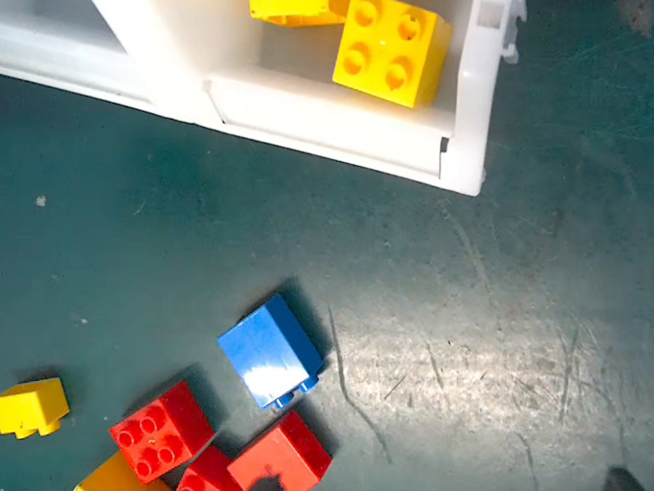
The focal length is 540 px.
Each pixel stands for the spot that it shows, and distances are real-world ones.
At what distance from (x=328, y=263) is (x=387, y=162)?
0.07m

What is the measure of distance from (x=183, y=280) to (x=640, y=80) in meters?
0.23

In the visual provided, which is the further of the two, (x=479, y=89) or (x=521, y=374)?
(x=521, y=374)

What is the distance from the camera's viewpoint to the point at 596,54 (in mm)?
196

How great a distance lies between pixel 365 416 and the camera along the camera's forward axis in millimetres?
266

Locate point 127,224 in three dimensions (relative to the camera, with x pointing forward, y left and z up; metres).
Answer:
(0.295, 0.097, 0.011)

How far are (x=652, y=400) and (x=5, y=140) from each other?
33.9 cm

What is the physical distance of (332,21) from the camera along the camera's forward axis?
0.734 ft

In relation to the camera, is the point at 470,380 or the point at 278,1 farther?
the point at 470,380

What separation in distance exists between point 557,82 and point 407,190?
0.252 feet

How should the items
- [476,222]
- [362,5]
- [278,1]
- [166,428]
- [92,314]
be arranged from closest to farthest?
[362,5] → [278,1] → [476,222] → [166,428] → [92,314]

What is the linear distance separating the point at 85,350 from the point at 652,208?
0.29 meters

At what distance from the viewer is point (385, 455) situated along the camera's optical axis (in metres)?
0.27

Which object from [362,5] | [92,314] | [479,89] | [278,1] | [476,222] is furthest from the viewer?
[92,314]

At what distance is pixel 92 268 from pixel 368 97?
0.605 feet

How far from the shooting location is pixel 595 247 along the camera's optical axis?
0.21 m

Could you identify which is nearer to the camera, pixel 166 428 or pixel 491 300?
pixel 491 300

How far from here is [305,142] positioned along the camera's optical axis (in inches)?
8.38

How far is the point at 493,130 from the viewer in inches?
8.55

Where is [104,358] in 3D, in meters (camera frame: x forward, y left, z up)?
(0.317, 0.114, -0.055)

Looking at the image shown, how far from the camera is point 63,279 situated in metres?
0.32

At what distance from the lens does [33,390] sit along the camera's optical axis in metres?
0.32

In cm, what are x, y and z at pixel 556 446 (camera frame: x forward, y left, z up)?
(23.3, -10.5, -8.5)
